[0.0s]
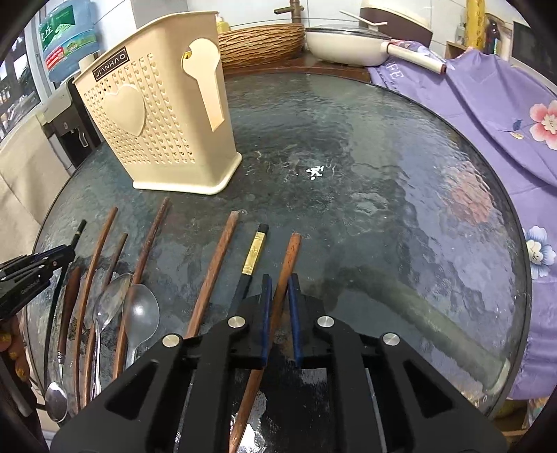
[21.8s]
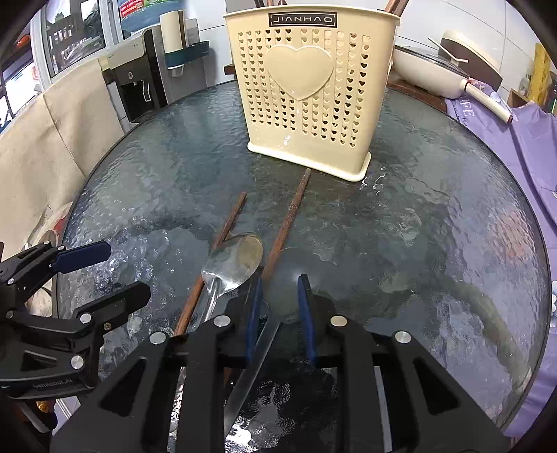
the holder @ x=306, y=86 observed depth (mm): 144
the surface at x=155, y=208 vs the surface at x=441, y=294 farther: surface at x=155, y=208
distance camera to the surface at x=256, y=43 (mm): 128
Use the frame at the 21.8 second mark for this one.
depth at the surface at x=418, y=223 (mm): 165
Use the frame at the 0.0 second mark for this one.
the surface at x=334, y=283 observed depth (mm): 131
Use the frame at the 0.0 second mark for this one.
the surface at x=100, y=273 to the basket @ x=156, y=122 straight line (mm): 149
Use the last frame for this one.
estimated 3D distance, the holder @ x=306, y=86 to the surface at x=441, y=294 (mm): 195
